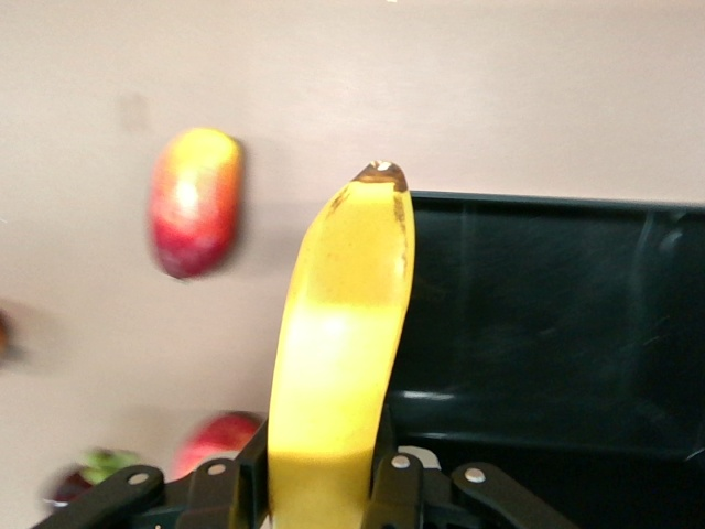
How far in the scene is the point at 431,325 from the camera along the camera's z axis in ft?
1.231

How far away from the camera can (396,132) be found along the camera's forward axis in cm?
34.1

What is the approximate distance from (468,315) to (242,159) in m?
0.234

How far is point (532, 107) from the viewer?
328 mm

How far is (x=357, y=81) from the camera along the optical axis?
0.334 metres

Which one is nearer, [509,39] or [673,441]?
[509,39]

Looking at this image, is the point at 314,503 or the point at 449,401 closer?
the point at 314,503

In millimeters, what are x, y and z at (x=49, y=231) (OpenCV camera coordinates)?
(-278, -34, 383)

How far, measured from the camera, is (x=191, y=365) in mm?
404

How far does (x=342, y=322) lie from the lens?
120mm

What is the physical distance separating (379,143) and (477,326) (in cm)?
17.7

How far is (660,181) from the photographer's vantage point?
0.334 meters

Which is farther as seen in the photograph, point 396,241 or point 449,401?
point 449,401

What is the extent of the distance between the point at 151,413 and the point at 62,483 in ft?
0.305

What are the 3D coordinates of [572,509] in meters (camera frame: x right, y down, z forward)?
(0.165, 0.184, 0.324)

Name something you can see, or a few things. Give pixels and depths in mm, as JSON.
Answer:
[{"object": "banana", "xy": [336, 365], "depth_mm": 121}]

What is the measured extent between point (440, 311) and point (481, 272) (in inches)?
1.91

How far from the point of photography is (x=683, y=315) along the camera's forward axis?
1.169ft
